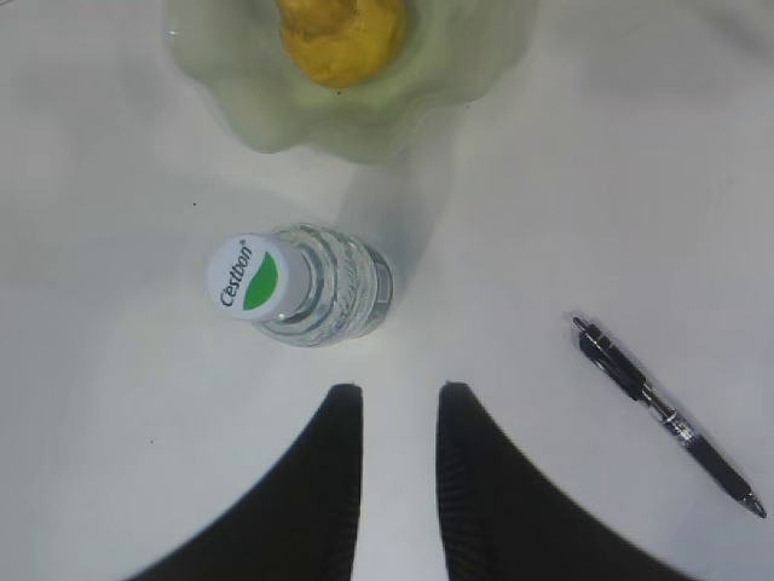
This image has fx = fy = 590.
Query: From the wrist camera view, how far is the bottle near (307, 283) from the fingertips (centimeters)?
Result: 11.3 cm.
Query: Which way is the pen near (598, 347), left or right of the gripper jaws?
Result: Right.
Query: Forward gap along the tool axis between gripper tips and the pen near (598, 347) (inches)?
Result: 8.2 in.
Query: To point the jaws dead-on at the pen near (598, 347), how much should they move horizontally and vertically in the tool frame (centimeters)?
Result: 11.9 cm right, 9.4 cm down.
